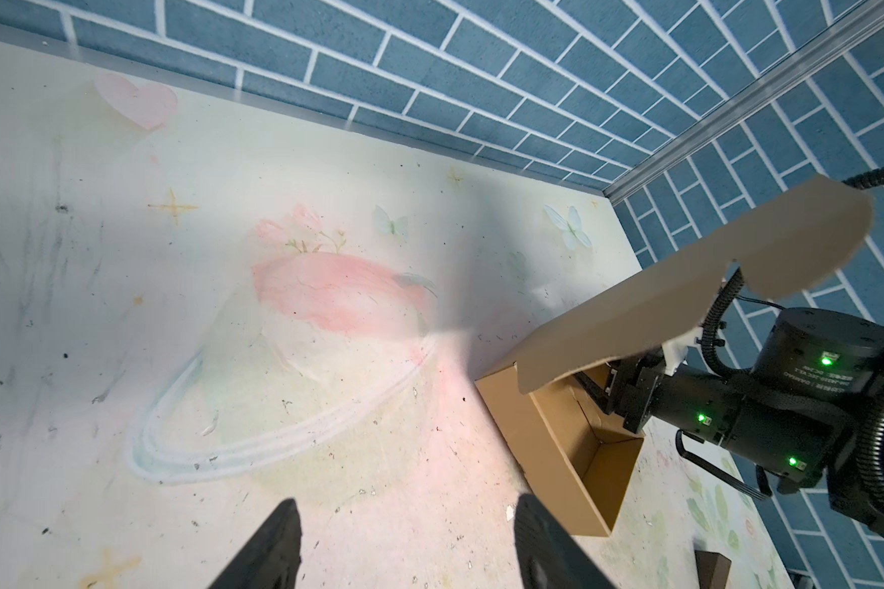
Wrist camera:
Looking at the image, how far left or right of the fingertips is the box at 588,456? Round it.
Looks like 21 centimeters to the right.
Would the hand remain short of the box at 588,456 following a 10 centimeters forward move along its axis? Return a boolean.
True
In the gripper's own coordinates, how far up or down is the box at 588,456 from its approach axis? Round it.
Shift 23 centimeters down.
